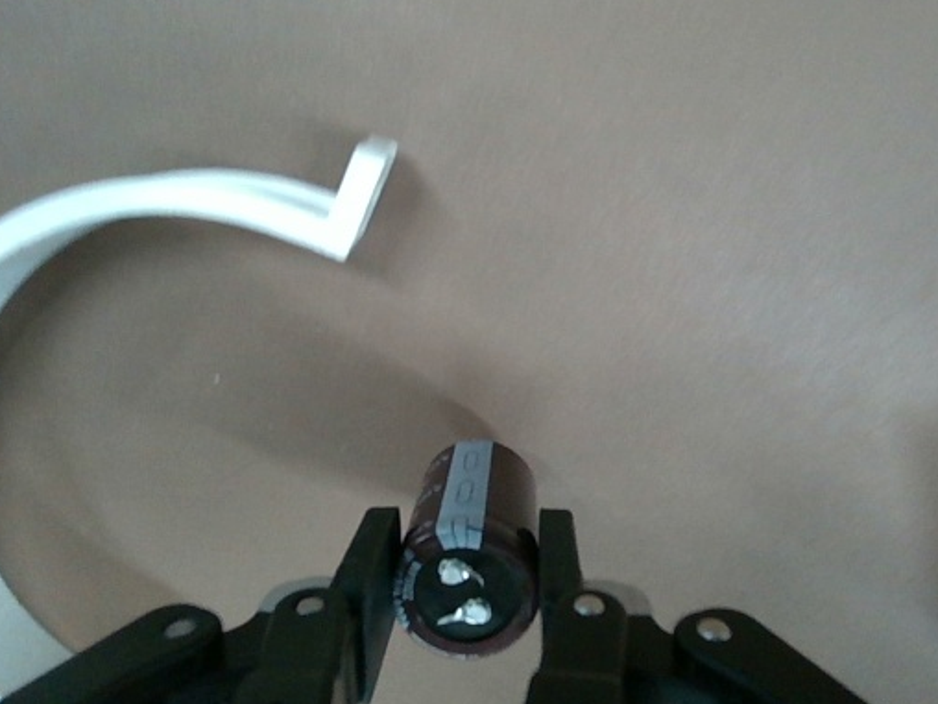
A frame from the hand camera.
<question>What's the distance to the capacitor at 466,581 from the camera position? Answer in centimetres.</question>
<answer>13.8</answer>
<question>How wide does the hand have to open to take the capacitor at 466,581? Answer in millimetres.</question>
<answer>26</answer>
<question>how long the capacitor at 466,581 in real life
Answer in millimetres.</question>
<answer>49</answer>
